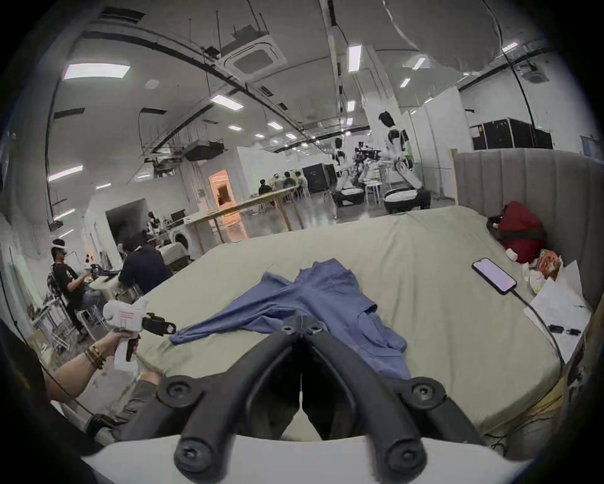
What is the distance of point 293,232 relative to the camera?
129.6 centimetres

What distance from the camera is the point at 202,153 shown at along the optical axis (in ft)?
19.29

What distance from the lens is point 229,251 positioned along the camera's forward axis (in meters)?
1.28

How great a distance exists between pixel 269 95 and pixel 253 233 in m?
6.51

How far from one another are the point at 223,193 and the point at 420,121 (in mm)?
7734

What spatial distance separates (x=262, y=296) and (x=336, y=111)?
9.98 m

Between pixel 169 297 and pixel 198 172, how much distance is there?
8325mm

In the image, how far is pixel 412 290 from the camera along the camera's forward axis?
1.326ft

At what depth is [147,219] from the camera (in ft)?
17.12

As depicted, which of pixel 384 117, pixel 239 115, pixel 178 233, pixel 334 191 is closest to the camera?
pixel 384 117

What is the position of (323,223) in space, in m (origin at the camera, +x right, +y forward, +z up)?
(0.375, 3.146, 0.324)

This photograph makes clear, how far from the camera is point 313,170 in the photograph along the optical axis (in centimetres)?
791.7

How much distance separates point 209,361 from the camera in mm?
339

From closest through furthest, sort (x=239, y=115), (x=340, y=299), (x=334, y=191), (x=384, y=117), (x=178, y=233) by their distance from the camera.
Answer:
(x=340, y=299), (x=384, y=117), (x=178, y=233), (x=334, y=191), (x=239, y=115)

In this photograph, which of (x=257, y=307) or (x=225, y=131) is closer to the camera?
(x=257, y=307)

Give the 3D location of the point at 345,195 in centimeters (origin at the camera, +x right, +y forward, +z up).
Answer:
(94.2, 368.5, 100.1)

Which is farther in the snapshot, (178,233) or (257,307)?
(178,233)

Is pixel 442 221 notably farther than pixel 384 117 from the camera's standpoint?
No

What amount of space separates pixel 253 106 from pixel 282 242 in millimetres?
8295

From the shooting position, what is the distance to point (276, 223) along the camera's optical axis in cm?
457.9

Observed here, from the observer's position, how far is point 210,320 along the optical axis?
465 mm

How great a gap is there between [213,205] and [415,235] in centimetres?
843.3

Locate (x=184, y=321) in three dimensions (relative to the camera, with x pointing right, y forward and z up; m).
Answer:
(-0.433, 0.522, -0.291)
